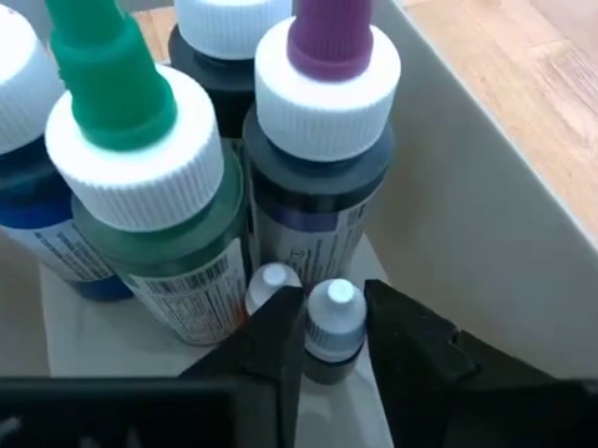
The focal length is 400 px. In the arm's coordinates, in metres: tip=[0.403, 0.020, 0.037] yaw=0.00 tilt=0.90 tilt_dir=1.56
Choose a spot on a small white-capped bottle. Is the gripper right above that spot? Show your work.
Small white-capped bottle: at (332, 321)
Where the gripper would land: (335, 294)
Gap right in the image ≈ -0.002 m
Gap up in the image ≈ -0.011 m
Image right, in the arm's axes = (cos(yaw), sin(yaw)) = (cos(0.00), sin(0.00)) = (1.000, 0.000)
Image up, in the arm's axes = (-sin(yaw), cos(yaw)) = (0.000, 1.000)
Move = gap right × image right + gap up × image up = -0.002 × (1.000, 0.000) + (-0.011) × (0.000, 1.000) = (-0.002, -0.011) m
Goal = tip + move = (0.403, 0.020) + (-0.002, -0.011) = (0.401, 0.009) m
Length of the move = √((-0.002)² + (-0.011)²) = 0.011 m
Lined up (within 0.02 m)? 0.011 < 0.02, so yes
